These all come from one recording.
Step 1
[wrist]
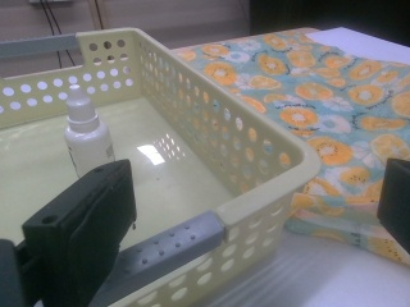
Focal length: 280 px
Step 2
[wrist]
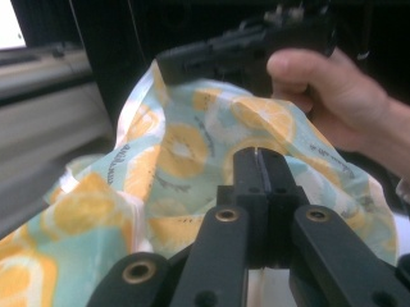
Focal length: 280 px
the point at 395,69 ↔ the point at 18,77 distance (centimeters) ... 157.1
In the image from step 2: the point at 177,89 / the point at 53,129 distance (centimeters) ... 155.4
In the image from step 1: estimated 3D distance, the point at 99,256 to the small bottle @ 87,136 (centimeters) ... 15.3
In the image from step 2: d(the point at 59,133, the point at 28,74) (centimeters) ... 32.9
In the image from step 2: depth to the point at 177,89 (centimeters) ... 21.8
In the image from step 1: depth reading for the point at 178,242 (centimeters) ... 9.9
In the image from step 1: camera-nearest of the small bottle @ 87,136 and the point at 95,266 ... point at 95,266
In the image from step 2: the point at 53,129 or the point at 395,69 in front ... point at 395,69
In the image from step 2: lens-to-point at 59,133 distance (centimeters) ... 159.2
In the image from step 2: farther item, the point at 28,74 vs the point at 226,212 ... point at 28,74
